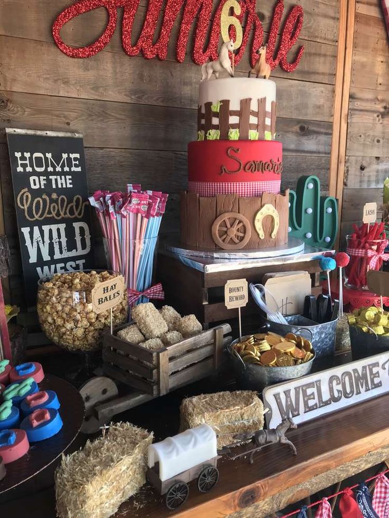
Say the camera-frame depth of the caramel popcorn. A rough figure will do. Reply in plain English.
1.2 meters, roughly.
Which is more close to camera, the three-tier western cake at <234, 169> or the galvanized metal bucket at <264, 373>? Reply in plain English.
The galvanized metal bucket is the nearer one.
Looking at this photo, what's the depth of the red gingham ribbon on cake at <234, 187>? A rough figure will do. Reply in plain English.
Looks like 1.3 meters.
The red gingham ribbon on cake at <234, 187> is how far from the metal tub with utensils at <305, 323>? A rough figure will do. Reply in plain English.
roughly 0.3 meters
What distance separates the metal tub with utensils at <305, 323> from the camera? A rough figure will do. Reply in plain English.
About 1.3 meters.
